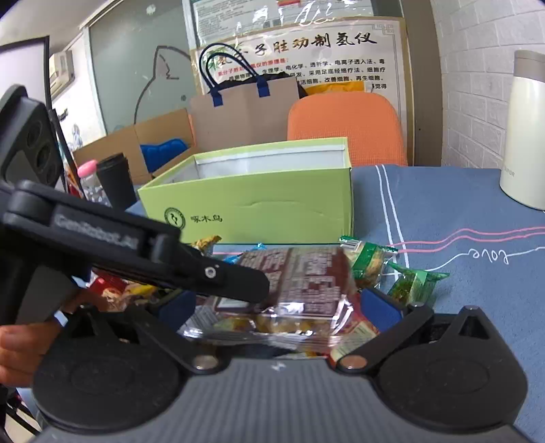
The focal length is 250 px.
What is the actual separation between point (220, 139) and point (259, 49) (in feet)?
1.53

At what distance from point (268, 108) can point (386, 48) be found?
56.5 centimetres

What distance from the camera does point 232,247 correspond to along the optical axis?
31.6 centimetres

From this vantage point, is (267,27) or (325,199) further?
(267,27)

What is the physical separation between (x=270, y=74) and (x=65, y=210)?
991mm

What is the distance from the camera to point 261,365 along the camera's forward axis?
0.181ft

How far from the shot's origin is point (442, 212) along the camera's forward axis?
0.30 m

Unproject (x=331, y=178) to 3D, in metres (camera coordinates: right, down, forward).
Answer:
(0.050, -0.049, 0.246)

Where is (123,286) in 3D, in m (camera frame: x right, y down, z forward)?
(-0.165, 0.062, 0.224)

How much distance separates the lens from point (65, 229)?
6.1cm

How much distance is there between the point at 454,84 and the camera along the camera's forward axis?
26.02 inches

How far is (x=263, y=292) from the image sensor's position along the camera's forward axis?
0.13 metres

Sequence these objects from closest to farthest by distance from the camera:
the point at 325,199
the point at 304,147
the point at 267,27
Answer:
the point at 325,199
the point at 304,147
the point at 267,27

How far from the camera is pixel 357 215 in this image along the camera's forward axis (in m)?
0.34

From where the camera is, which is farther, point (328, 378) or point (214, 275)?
point (214, 275)

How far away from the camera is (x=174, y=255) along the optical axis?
8.1 centimetres

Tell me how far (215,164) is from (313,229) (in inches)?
9.77
